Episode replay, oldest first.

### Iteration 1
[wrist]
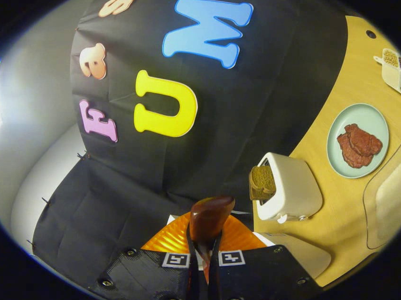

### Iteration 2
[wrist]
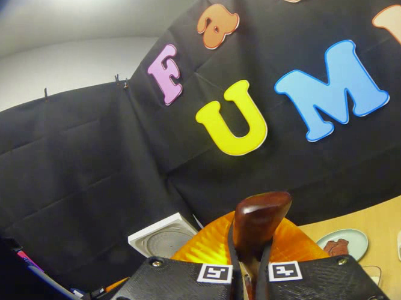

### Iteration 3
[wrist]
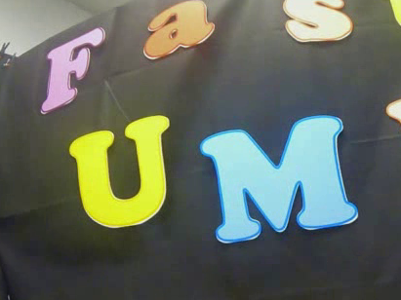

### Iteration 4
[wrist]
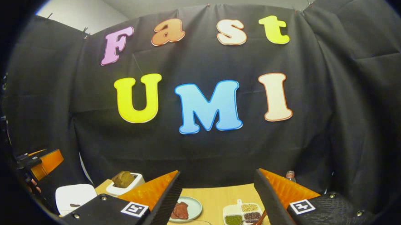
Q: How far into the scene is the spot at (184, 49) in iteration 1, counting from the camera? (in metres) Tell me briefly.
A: 0.450 meters.
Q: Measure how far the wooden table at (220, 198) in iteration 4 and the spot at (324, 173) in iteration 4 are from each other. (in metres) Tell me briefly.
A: About 0.728 meters apart.
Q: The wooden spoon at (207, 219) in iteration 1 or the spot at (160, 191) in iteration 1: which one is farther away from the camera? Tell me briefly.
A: The more distant is the spot at (160, 191) in iteration 1.
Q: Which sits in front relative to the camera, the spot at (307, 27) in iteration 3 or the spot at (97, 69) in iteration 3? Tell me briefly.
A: That would be the spot at (307, 27) in iteration 3.
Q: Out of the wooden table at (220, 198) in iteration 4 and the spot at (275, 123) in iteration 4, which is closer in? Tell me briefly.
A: The wooden table at (220, 198) in iteration 4 is closest.
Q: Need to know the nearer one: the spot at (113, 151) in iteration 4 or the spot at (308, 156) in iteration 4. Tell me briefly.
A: I'd say the spot at (308, 156) in iteration 4.
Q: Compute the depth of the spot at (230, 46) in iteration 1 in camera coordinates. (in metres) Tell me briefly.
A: Somewhere near 0.408 meters.
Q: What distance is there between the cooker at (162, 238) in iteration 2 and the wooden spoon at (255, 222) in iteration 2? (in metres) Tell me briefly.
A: I get 0.575 meters.
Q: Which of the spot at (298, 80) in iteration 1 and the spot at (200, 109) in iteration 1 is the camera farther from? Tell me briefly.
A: The spot at (200, 109) in iteration 1 is deeper.
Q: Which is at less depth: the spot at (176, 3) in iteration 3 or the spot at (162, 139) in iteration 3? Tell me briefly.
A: Closer: the spot at (162, 139) in iteration 3
